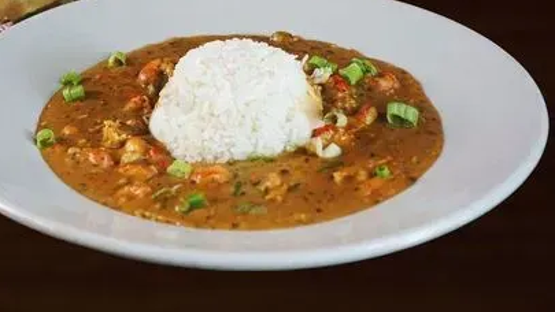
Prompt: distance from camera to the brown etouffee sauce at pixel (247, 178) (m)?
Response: ~0.76 m.

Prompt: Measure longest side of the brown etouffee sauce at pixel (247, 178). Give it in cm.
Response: ~19 cm.

